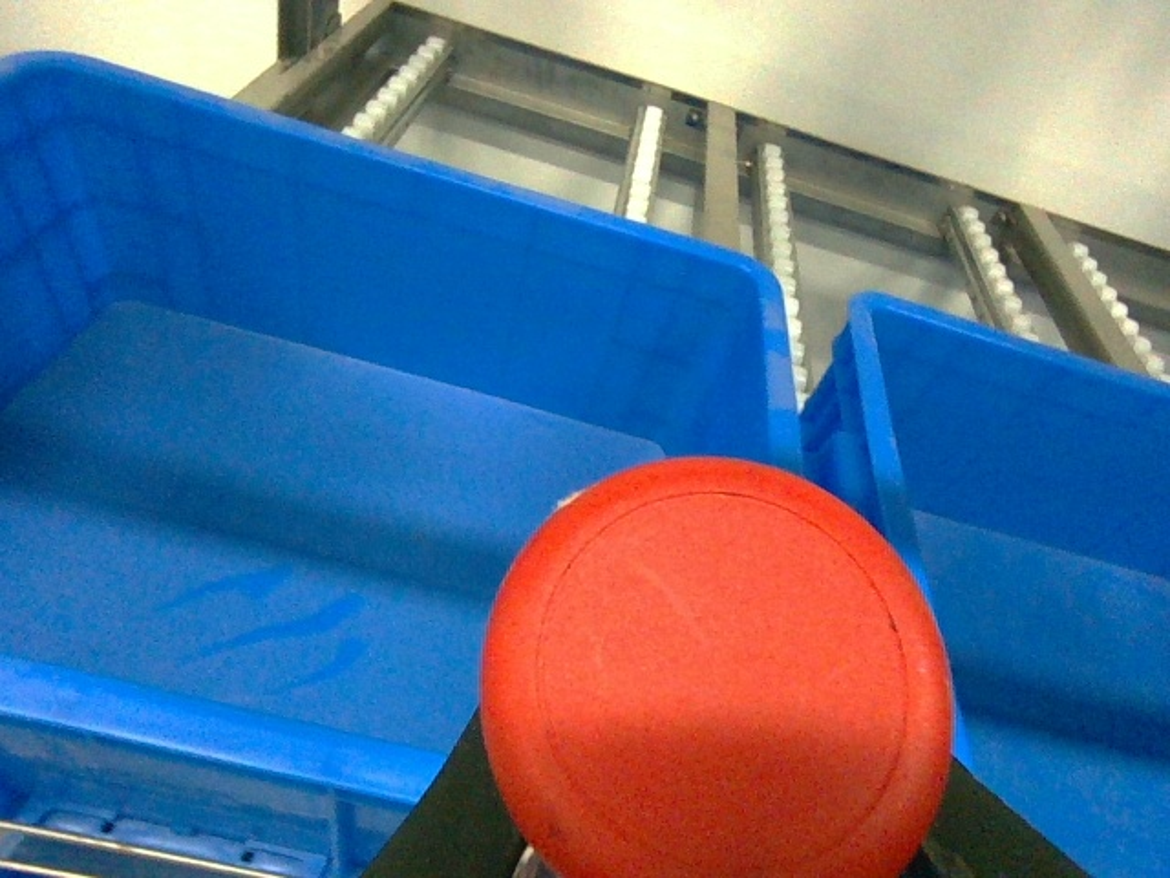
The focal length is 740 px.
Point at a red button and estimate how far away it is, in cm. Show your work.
Position in the image: (719, 668)
Edge pixels: (481, 667), (947, 667)
Span in pixels = 947 - 481 = 466 px
Physical span ≈ 4.0 cm
Distance from the camera = focal length × physical span / span in pixels = 740 × 4.0 / 466 = 6.4 cm
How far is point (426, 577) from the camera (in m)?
0.423
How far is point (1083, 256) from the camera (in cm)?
98.7
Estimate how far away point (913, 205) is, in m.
1.025
